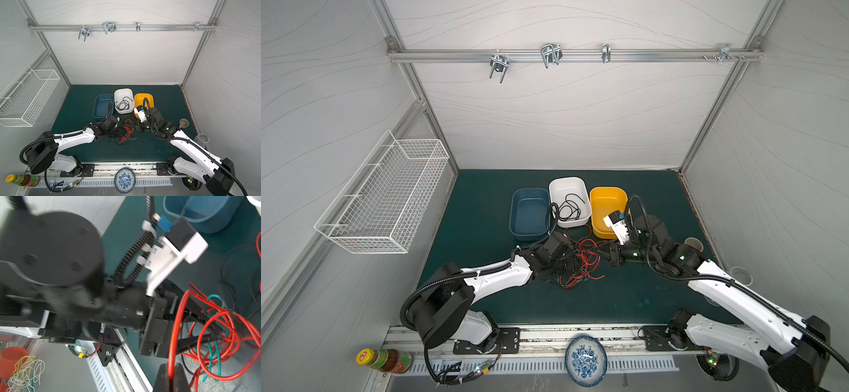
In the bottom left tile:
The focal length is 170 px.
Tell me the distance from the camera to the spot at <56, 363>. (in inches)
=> About 25.5in.
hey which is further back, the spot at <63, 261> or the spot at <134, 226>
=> The spot at <134, 226>.
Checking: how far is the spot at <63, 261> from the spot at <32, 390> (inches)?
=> About 28.4in.
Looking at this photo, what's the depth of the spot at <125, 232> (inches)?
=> About 22.5in.
